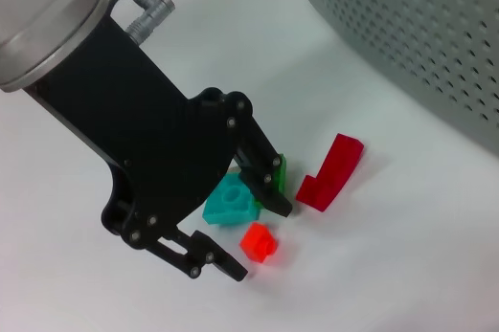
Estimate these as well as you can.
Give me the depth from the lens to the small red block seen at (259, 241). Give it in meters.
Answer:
approximately 0.313 m
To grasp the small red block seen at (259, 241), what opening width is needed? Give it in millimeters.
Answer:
approximately 19 mm
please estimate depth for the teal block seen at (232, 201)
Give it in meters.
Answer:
approximately 0.340 m
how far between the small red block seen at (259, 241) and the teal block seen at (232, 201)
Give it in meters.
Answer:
approximately 0.035 m
